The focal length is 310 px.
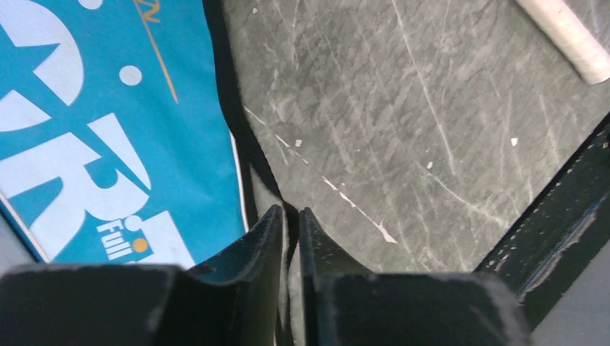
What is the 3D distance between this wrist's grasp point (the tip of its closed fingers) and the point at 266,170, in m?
0.149

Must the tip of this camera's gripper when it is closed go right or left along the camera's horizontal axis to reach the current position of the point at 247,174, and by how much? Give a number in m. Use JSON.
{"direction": "left", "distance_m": 0.046}

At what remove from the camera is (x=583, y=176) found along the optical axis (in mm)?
369

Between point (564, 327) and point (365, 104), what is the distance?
0.395m

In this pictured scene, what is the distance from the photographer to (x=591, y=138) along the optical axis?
0.367 metres

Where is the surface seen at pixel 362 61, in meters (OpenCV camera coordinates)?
(0.055, -0.108, 0.296)

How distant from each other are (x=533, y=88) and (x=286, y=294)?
1.139ft

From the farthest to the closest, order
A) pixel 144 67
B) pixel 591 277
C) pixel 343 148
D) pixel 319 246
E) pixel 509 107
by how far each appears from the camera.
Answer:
pixel 591 277
pixel 509 107
pixel 343 148
pixel 144 67
pixel 319 246

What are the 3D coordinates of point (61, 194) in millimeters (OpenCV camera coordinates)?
(-195, 16, 246)

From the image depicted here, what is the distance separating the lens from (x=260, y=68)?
27.8cm

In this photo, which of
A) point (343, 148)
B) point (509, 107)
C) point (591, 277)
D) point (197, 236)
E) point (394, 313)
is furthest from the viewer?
point (591, 277)

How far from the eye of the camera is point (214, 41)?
0.263 meters

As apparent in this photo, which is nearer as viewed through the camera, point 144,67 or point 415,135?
point 144,67

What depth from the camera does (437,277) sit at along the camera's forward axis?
0.034m

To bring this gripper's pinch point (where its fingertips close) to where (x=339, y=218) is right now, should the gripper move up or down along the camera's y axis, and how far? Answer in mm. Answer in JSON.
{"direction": "down", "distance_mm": 26}

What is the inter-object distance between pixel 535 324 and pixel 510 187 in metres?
0.184

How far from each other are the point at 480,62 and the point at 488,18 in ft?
0.143

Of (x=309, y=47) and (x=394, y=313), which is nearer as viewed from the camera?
(x=394, y=313)

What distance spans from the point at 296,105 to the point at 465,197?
0.212 meters

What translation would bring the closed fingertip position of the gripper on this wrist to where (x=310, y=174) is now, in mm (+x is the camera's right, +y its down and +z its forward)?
(12, -18, 153)

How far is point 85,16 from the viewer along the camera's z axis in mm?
235

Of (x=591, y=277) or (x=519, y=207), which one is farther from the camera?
(x=591, y=277)

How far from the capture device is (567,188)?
0.368 meters

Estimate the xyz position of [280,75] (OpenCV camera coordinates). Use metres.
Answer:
(-0.021, -0.090, 0.283)

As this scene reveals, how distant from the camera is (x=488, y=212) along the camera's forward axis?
35.1 cm

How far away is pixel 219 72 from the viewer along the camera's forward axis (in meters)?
0.267

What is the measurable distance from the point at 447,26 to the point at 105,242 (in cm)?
37.4
